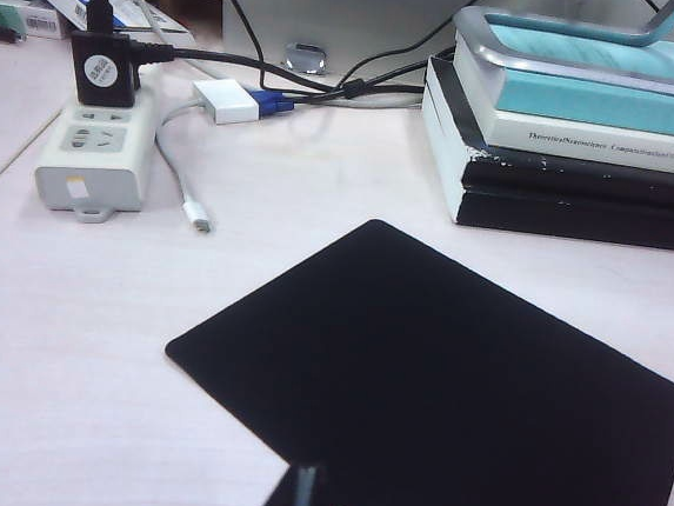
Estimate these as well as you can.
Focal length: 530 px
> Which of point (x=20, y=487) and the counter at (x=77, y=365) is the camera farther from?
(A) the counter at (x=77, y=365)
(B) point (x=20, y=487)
(A)
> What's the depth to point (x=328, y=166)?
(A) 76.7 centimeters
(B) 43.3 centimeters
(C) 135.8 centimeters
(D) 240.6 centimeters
(B)
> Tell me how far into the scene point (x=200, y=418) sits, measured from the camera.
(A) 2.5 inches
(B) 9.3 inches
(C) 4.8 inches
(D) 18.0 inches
(B)
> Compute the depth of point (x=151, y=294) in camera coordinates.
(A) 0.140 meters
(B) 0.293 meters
(B)
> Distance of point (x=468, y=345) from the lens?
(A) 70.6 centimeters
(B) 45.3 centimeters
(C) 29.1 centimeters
(C)
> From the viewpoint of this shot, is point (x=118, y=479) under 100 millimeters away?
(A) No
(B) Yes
(A)
